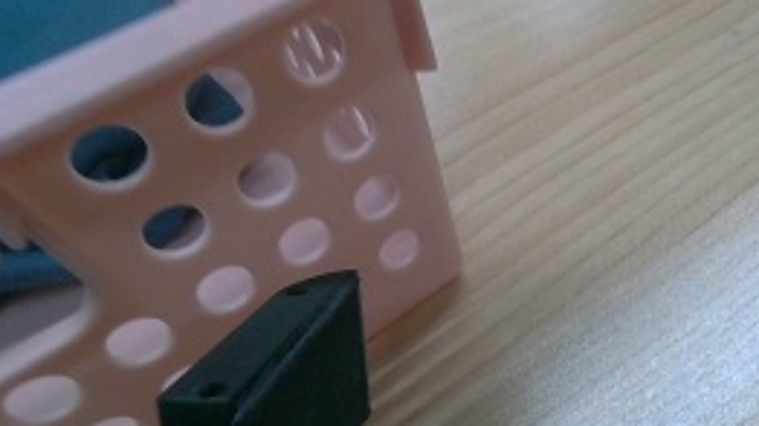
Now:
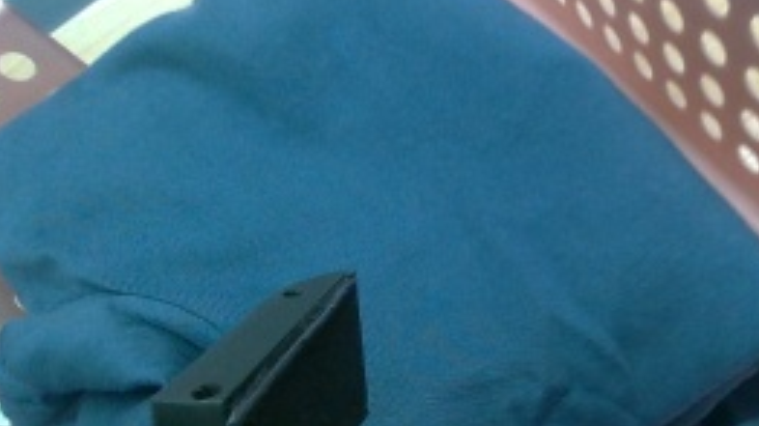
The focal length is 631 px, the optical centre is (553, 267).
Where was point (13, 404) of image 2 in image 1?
out of view
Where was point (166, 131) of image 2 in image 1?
out of view
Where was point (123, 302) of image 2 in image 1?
out of view
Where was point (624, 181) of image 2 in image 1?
out of view
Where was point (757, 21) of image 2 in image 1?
out of view
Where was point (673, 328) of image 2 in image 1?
[39, 34]
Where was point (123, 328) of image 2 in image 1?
out of view
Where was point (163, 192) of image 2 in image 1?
out of view
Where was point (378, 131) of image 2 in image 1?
out of view
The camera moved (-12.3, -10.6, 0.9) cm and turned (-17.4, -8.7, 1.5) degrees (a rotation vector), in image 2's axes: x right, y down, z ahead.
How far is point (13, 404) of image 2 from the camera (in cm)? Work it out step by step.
Match in image 1: out of view, so can't triangulate
Depth by eye ~ 14.2 cm
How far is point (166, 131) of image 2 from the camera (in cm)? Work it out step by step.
Match in image 1: out of view, so can't triangulate
Depth by eye ~ 17.2 cm
